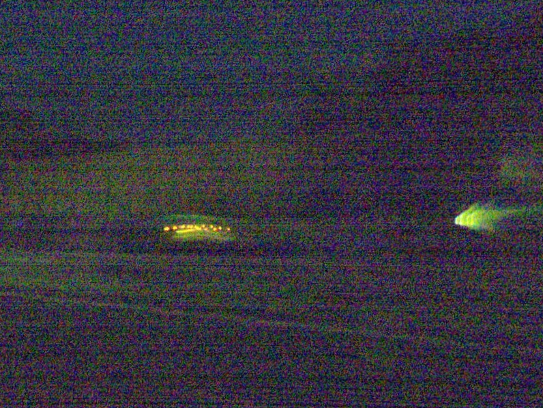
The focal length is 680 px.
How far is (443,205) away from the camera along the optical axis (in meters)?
34.3

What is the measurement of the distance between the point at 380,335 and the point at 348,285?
238 cm

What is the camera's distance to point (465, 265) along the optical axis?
11.2m

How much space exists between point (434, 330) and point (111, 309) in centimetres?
508

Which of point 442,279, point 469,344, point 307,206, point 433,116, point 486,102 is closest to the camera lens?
point 469,344

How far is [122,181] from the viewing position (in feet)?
155

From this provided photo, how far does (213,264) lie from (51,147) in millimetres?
51716

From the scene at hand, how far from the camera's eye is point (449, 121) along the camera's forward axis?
3493 centimetres

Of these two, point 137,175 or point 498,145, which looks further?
point 137,175

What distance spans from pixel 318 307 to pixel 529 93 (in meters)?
24.0

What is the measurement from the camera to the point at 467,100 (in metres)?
36.1

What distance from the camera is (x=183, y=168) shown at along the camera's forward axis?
145 ft

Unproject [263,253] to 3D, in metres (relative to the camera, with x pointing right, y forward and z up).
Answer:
(-0.20, 14.31, -1.00)

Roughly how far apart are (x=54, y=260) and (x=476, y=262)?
28.4ft

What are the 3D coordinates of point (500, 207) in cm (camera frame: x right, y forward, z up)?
(989, 3303, -16)

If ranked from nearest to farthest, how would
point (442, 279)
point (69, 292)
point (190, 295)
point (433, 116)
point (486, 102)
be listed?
point (442, 279)
point (190, 295)
point (69, 292)
point (486, 102)
point (433, 116)

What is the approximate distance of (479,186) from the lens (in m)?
33.6

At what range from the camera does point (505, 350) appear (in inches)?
327

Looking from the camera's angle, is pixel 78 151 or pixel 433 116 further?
pixel 78 151

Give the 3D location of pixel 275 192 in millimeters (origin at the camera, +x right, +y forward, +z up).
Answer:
(83, 41217, 654)

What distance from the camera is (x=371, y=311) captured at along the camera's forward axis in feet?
35.3

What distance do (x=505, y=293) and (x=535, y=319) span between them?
804 millimetres

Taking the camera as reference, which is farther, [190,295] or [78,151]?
[78,151]
